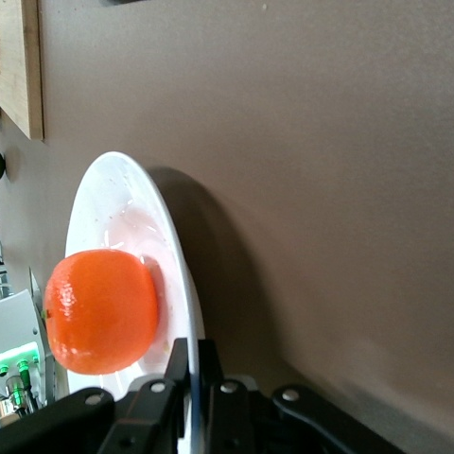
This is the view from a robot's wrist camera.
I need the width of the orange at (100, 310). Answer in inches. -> About 2.6 in across.
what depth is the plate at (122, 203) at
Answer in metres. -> Somewhere near 0.231 m.
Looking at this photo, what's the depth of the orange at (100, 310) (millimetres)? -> Close to 188 mm.
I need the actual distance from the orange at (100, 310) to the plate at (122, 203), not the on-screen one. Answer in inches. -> About 2.8 in, straight-line.
